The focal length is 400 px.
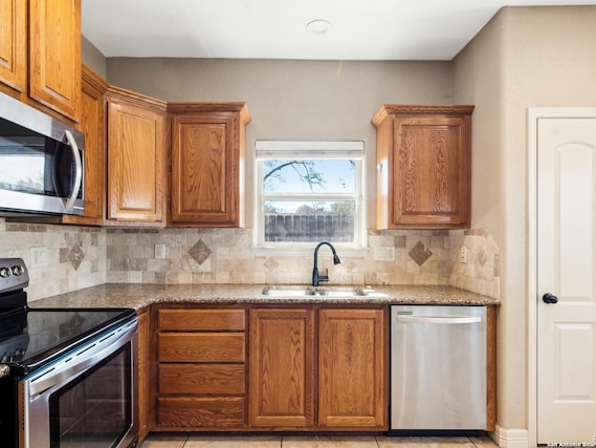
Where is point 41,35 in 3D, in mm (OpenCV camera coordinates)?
(-1042, -766, 1613)

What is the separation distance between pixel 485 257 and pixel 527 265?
0.27 m

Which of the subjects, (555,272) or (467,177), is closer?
(555,272)

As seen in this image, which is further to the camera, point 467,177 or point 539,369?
point 467,177

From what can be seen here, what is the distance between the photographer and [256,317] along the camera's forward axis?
2.49m

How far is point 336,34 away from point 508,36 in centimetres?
110

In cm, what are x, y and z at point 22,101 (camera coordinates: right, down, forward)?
(-106, -47, 153)

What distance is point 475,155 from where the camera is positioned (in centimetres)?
274

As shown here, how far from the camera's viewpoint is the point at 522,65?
94.6 inches

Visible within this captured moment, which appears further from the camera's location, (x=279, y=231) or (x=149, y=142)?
(x=279, y=231)

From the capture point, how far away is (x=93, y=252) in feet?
9.79

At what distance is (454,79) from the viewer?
10.3 feet

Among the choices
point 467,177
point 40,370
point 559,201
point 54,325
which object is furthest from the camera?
point 467,177

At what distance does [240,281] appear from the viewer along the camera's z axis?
10.3 feet

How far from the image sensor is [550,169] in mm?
2351

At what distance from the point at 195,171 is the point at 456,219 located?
1.88m

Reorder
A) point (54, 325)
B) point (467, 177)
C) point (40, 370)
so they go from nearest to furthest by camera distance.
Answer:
point (40, 370) < point (54, 325) < point (467, 177)

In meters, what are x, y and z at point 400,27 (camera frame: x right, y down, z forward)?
(0.70, -1.34, 2.69)

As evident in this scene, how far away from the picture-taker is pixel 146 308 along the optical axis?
241cm

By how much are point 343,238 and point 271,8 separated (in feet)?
5.72

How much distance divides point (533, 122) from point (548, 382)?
1.56m

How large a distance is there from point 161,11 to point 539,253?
2.77 meters

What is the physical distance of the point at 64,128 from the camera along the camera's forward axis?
173 centimetres
